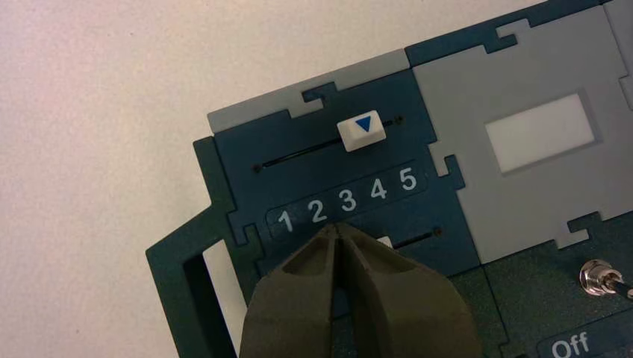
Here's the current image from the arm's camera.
**check: width of the top slider @ (x=361, y=130) < 4 centimetres?**
Yes

**Quick one: depth of the top slider @ (x=361, y=130) in centimeters? No need to be exact.**
From where the picture was taken, the top slider @ (x=361, y=130) is about 14 centimetres away.

